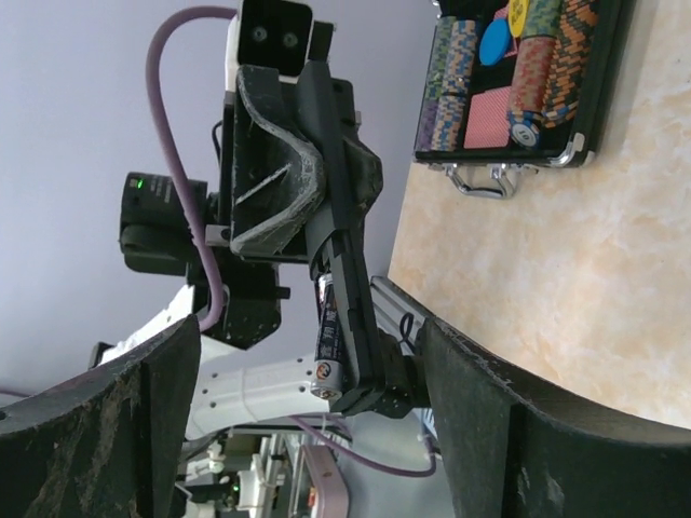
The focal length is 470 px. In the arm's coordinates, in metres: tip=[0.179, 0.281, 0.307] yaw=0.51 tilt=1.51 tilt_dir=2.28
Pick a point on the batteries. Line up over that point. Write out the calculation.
Batteries: pixel (326, 344)
Where the gripper would land: (331, 328)
Offset right in the picture ~ -0.002 m
Offset up in the picture ~ -0.004 m
Picture right, in the arm's axes = (cos(yaw), sin(yaw)) = (cos(0.51), sin(0.51)) = (0.873, 0.488)
Picture up, in the arm's axes = (-sin(yaw), cos(yaw)) = (-0.488, 0.873)
Move = offset right * picture right + offset up * picture up = -0.002 * (0.873, 0.488) + (-0.004) * (-0.488, 0.873) = (0.000, -0.004) m
Target = tip + move = (0.179, 0.281) + (0.000, -0.004) = (0.179, 0.277) m
Length of the move = sqrt(0.000**2 + (-0.004)**2) = 0.004 m
Lined up already (within 0.02 m)? 0.004 < 0.02, so yes
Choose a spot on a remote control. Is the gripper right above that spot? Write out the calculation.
Remote control: pixel (341, 259)
Where the gripper would land: (331, 328)
Offset right in the picture ~ 0.007 m
Offset up in the picture ~ 0.023 m
Picture right, in the arm's axes = (cos(yaw), sin(yaw)) = (cos(0.51), sin(0.51)) = (0.873, 0.488)
Picture up, in the arm's axes = (-sin(yaw), cos(yaw)) = (-0.488, 0.873)
Move = offset right * picture right + offset up * picture up = 0.007 * (0.873, 0.488) + 0.023 * (-0.488, 0.873) = (-0.005, 0.023) m
Target = tip + move = (0.179, 0.281) + (-0.005, 0.023) = (0.174, 0.304) m
Length of the move = sqrt((-0.005)**2 + 0.023**2) = 0.024 m
Lined up (within 0.02 m)? 0.024 >= 0.02, so no
